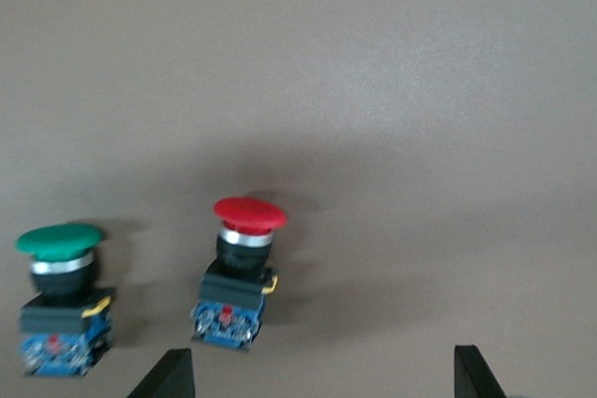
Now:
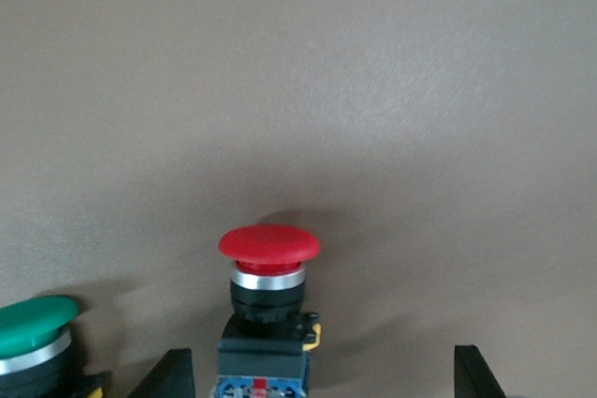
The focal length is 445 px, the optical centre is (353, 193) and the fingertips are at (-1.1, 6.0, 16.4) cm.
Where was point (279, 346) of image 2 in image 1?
[246, 286]
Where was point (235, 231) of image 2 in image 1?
[227, 199]
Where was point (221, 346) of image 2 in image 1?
[204, 280]
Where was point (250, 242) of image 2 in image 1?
[236, 209]
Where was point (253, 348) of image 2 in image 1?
[227, 284]
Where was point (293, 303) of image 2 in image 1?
[261, 257]
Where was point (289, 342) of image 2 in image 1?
[253, 284]
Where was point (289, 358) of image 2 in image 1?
[251, 296]
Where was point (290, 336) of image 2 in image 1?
[254, 281]
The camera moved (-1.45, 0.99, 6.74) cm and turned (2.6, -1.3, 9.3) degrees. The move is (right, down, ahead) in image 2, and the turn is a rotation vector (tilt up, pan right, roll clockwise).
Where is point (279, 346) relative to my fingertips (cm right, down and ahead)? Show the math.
Match in image 1: (246, 286)
Lens distortion: small
Without the rotation = (246, 286) rotated by (-2.6, 1.3, -9.3) degrees = (274, 322)
Disparity in y = 322 - 346 = -24 px
Pixels from centre = 322 - 193 = 129 px
Depth = (focal length * move down - pixels from centre * move ahead) / disparity = (445 * 0.99 - 129 * 6.74) / (-24) = (440.55 - 869.46) / (-24) = -428.91 / (-24) = 17.9 cm
Right of the camera = (x - centre x) * depth / focal length = (279 - 353) * 17.9 / 445 = -3.0 cm
Down from the camera = (y - centre y) * depth / focal length = (346 - 193) * 17.9 / 445 = 6.2 cm
From the fingertips = (right, down, depth) - fingertips = (-3.0, 6.2, 17.9) - (-1.1, 6.0, 16.4) = (-1.9, 0.2, 1.5) cm
Would the fingertips close on that exact spot? maybe
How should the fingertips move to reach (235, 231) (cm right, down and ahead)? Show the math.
Match in image 1: (227, 199)
Lens distortion: small
Without the rotation = (227, 199) rotated by (-2.6, 1.3, -9.3) degrees = (242, 238)
Disparity in x = 242 - 235 = 7 px, too small to triangulate
Depth by eye: about 19.1 cm
Right of the camera = (x - centre x) * depth / focal length = (235 - 353) * 19.1 / 445 = -5.1 cm
Down from the camera = (y - centre y) * depth / focal length = (231 - 193) * 19.1 / 445 = 1.6 cm
From the fingertips = (right, down, depth) - fingertips = (-5.1, 1.6, 19.1) - (-1.1, 6.0, 16.4) = (-4.0, -4.4, 2.7) cm
Would the fingertips close on that exact spot? no
